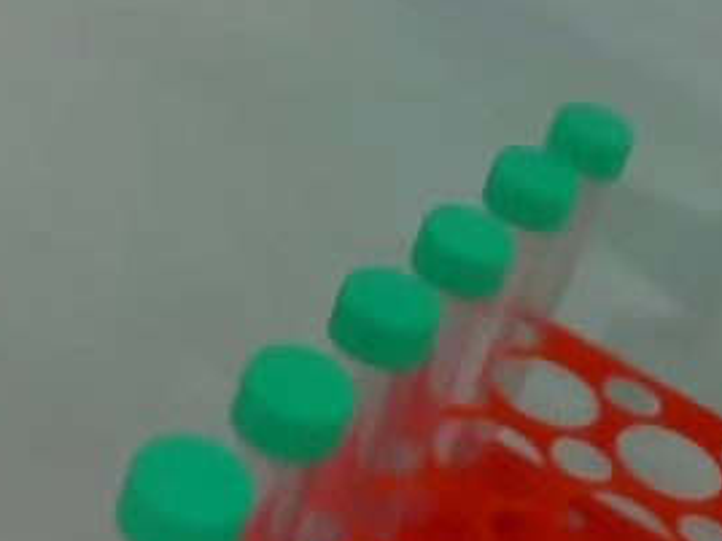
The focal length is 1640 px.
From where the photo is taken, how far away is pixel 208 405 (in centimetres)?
46.7

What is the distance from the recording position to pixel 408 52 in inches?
26.51

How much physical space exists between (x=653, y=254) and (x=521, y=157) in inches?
9.08

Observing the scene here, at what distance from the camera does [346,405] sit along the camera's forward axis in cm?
29.4

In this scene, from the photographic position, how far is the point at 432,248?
1.134 ft

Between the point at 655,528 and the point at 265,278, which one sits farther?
the point at 265,278

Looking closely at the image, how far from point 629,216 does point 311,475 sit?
346 millimetres

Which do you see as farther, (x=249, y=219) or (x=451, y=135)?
(x=451, y=135)

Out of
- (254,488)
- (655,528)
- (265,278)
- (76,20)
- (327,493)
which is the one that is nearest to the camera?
(254,488)

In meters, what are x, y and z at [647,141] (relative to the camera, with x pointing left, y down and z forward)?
(-0.118, -0.053, 0.674)

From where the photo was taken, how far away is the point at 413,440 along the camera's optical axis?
14.98 inches

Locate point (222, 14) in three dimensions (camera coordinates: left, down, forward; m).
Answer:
(0.054, -0.100, 0.654)

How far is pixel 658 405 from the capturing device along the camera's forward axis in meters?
0.436

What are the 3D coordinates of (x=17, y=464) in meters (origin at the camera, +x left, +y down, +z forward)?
(0.089, 0.050, 0.428)

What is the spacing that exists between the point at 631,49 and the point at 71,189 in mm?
307

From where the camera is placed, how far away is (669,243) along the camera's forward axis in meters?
0.613

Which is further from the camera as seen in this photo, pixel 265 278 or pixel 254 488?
pixel 265 278

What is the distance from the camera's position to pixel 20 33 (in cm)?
59.9

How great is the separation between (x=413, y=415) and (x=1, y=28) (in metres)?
0.290

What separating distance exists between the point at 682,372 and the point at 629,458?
0.062 metres

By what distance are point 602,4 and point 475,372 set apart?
0.407 m

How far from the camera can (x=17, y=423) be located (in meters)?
0.439

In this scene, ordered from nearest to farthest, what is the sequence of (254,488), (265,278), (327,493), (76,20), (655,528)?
(254,488) < (327,493) < (655,528) < (265,278) < (76,20)
